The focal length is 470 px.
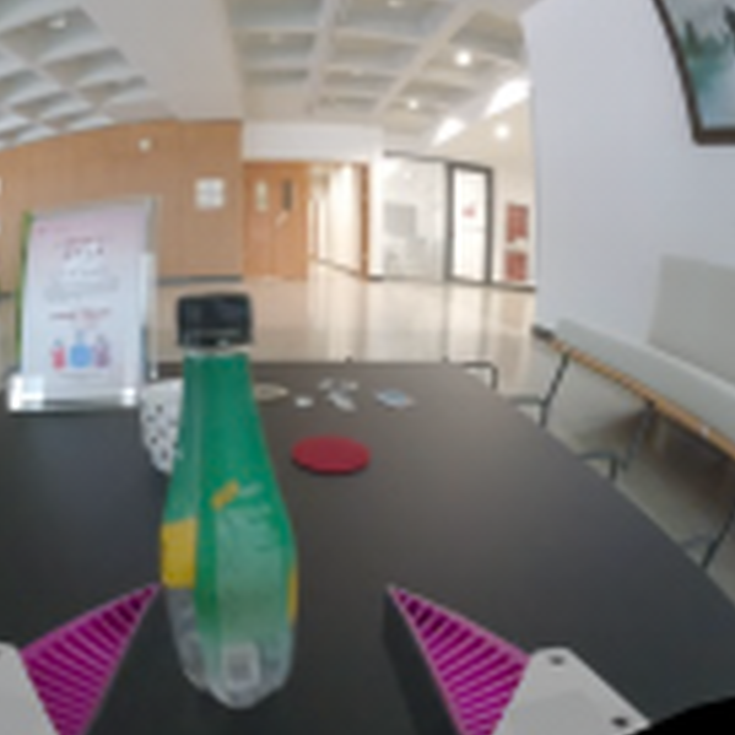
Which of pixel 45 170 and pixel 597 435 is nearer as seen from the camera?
pixel 597 435

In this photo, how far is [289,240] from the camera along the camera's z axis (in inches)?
295.58

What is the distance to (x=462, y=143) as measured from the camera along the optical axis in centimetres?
676.2

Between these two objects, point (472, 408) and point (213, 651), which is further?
point (472, 408)

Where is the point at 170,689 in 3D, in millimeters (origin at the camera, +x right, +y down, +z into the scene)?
(-102, 177, 200)

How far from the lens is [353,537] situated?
0.379 m

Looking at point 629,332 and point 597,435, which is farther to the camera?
point 629,332

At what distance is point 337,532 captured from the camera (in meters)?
0.384

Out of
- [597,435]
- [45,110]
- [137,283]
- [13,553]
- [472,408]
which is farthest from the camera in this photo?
[45,110]

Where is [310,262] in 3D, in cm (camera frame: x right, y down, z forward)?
(-89.1, -175.7, 768.0)

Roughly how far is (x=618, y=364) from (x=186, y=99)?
6403 millimetres

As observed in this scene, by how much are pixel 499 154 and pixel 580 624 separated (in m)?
7.734

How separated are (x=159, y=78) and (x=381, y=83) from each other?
9.672 ft

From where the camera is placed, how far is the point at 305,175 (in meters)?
7.297

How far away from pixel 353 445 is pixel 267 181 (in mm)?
7551

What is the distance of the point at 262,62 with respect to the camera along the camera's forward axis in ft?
15.352

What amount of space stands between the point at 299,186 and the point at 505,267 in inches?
141.32

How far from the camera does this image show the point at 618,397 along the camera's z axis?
2367mm

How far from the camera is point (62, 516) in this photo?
13.58 inches

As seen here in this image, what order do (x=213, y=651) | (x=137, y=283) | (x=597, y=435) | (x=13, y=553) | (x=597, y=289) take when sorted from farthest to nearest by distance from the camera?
1. (x=597, y=289)
2. (x=597, y=435)
3. (x=137, y=283)
4. (x=13, y=553)
5. (x=213, y=651)

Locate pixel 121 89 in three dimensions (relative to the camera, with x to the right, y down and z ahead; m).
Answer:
(-3.188, -4.094, 5.155)

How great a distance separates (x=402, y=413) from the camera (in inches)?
26.99

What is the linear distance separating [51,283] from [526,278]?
7752 mm
